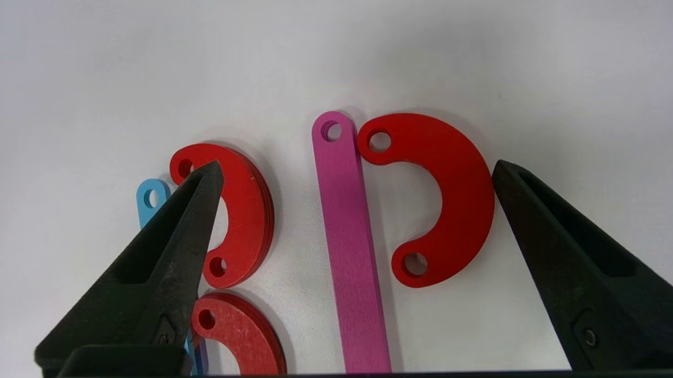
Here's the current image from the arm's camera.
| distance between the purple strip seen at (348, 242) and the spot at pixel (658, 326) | 10 cm |
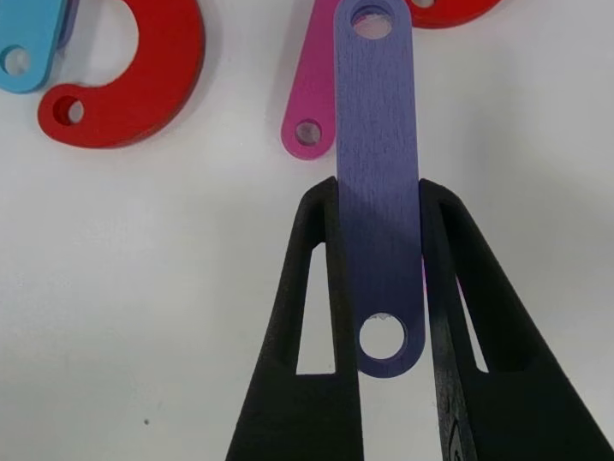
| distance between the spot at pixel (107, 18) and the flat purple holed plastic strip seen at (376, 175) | 12 cm |
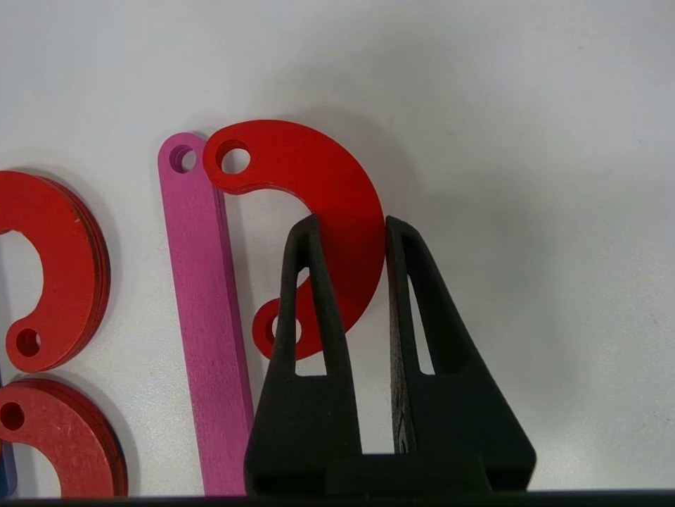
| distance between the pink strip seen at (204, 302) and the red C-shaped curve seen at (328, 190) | 5 cm |
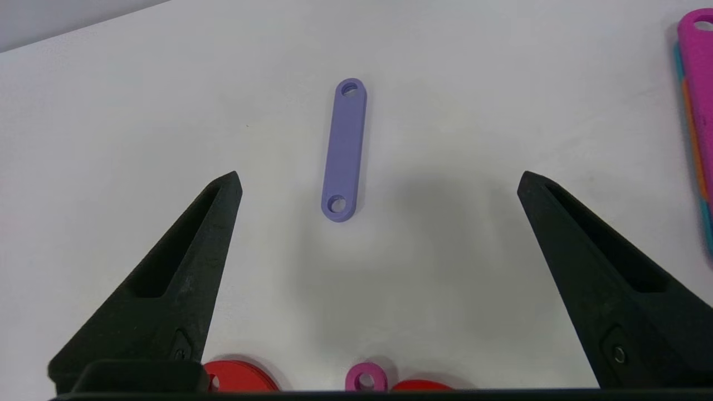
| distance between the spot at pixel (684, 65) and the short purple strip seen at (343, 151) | 17 cm |
